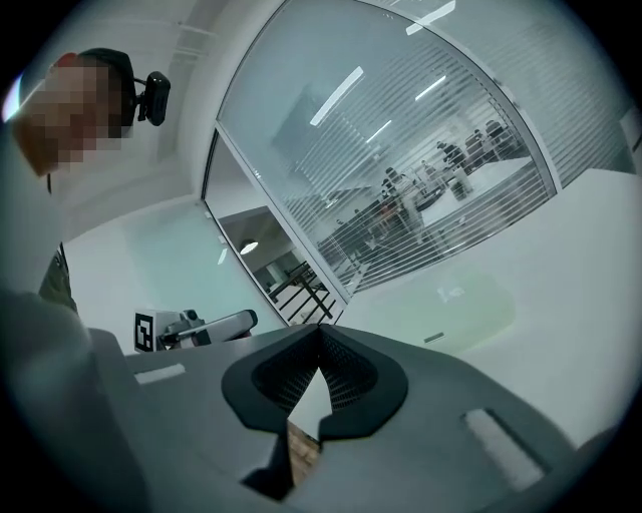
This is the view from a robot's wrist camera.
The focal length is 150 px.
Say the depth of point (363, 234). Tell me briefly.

Roughly 24.2 in from the viewpoint.

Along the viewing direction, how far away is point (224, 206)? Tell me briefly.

61.5 in.

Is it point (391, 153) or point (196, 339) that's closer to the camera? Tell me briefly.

Point (196, 339), I think.

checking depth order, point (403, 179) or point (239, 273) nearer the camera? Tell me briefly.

Point (403, 179) is nearer.

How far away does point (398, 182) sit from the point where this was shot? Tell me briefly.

Roughly 18.2 in.

